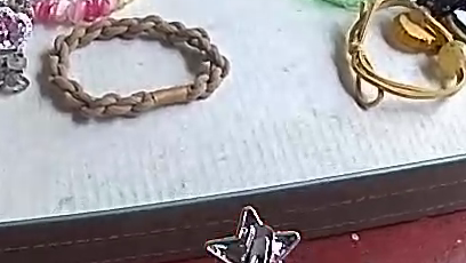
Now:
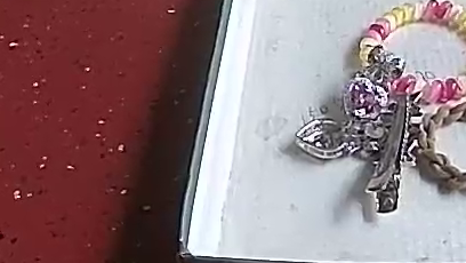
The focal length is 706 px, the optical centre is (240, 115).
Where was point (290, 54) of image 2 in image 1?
out of view
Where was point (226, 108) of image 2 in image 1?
out of view
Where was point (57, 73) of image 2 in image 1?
out of view
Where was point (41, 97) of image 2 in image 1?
out of view
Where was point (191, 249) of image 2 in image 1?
out of view
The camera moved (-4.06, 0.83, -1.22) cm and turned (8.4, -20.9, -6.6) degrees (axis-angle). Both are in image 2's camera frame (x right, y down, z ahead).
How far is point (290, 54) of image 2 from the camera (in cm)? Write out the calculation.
Match in image 1: out of view, so can't triangulate
Estimated depth ≈ 32.0 cm
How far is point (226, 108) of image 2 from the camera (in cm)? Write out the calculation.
Match in image 1: out of view, so can't triangulate
Estimated depth ≈ 27.5 cm
